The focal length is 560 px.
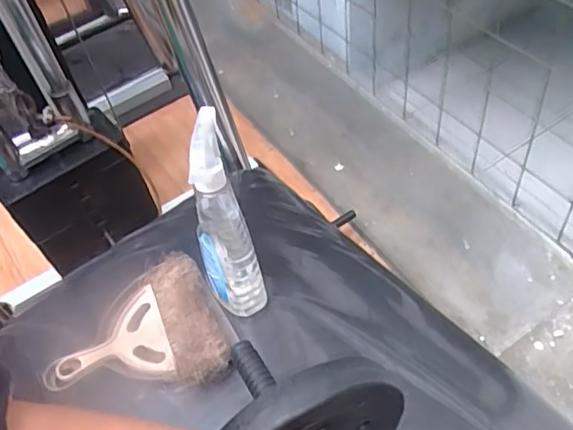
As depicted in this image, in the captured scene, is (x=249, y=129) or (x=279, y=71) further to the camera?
(x=279, y=71)

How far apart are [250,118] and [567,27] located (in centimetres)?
127.8

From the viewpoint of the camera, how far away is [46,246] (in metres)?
0.99

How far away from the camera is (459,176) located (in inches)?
58.84

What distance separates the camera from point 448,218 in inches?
55.40

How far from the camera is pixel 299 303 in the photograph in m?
0.66

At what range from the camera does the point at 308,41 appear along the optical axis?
1.98 meters

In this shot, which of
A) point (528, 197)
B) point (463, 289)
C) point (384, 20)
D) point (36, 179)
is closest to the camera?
point (36, 179)

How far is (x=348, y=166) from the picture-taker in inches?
62.71

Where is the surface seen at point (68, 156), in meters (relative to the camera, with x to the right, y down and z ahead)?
(-0.361, -0.097, 0.948)

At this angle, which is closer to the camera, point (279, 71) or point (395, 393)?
point (395, 393)

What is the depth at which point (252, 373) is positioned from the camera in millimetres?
515

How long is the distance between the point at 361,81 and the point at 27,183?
1.18 m

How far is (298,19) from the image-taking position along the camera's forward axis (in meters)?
2.05

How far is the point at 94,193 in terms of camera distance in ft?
3.23

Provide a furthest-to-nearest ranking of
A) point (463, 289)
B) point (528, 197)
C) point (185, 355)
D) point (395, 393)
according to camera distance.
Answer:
point (528, 197)
point (463, 289)
point (185, 355)
point (395, 393)

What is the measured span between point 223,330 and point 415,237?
0.90m

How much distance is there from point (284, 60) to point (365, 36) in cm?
30.5

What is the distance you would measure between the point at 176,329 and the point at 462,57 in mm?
1919

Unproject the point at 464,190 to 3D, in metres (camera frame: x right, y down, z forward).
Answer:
(0.464, -0.063, 1.451)

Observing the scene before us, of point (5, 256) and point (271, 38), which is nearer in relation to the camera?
point (5, 256)

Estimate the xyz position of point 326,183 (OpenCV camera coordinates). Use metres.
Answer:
(0.116, -0.090, 1.625)

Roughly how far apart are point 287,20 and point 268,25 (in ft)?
0.24
